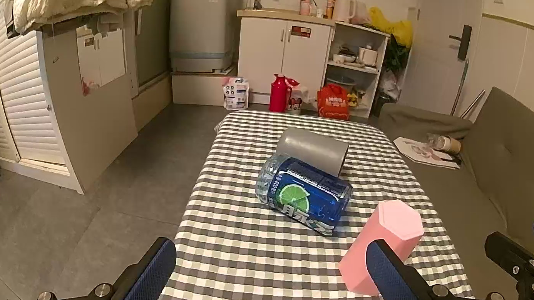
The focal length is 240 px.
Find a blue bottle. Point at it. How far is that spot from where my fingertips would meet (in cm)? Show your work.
Where the fingertips would meet: pixel (270, 235), depth ~ 13.1 cm
Blue bottle: pixel (308, 194), depth ~ 26.8 cm
Forward = object depth - fingertip depth = 26.8 - 13.1 = 13.7 cm
Right of the fingertips ~ 4.3 cm
Down from the fingertips ~ -1.1 cm
Straight-line distance = sqrt(forward**2 + right**2 + down**2) = sqrt(13.7**2 + 4.3**2 + (-1.1)**2) = 14.4 cm
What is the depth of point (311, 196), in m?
0.266
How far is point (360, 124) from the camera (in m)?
0.580
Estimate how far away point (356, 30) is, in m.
1.707
